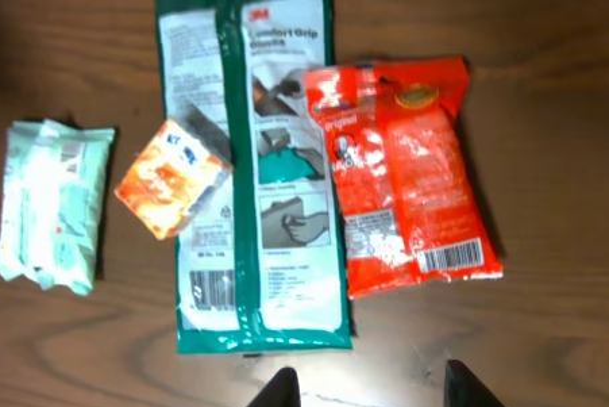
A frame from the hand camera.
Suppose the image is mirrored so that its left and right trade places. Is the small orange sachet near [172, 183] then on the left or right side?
right
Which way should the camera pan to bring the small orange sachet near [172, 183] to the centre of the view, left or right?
left
